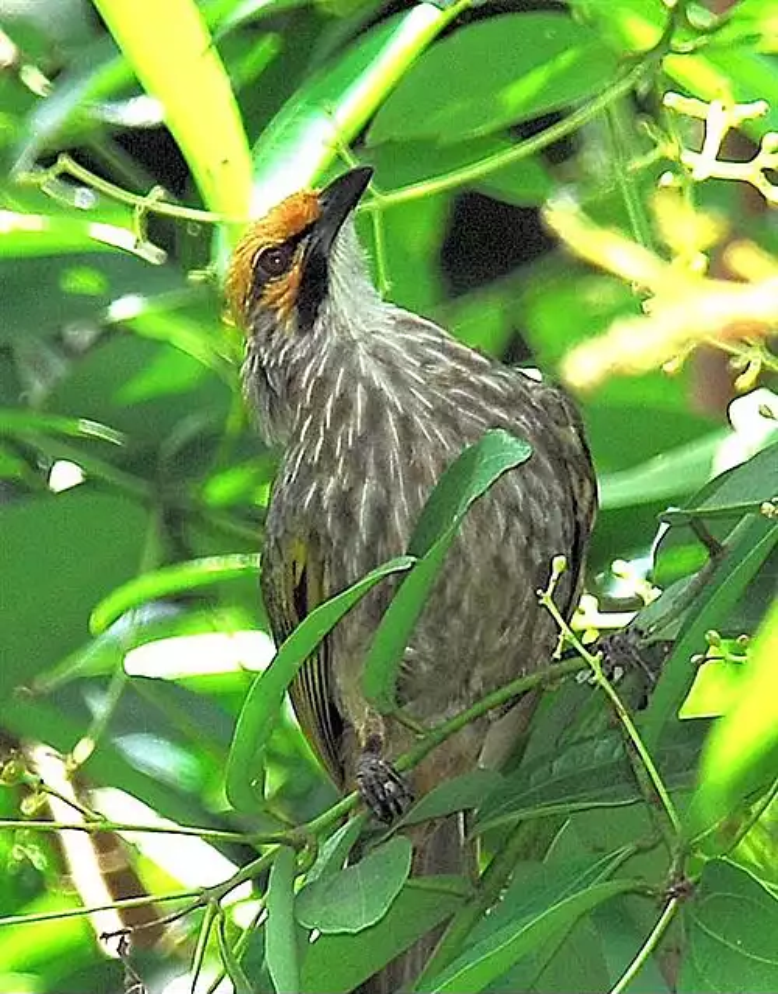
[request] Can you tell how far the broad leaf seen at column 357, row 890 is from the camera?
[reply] Roughly 730mm.
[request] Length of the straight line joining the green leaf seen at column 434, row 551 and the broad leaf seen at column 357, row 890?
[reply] Roughly 85mm.
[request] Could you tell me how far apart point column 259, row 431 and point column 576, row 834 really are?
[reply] Roughly 323mm.
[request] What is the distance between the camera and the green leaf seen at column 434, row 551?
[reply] Roughly 730mm.
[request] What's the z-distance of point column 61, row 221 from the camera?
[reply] Roughly 938mm.
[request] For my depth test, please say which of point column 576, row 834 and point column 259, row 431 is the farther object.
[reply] Point column 259, row 431.
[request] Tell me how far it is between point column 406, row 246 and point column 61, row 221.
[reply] Roughly 142mm.
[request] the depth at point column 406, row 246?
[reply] Roughly 1027mm.
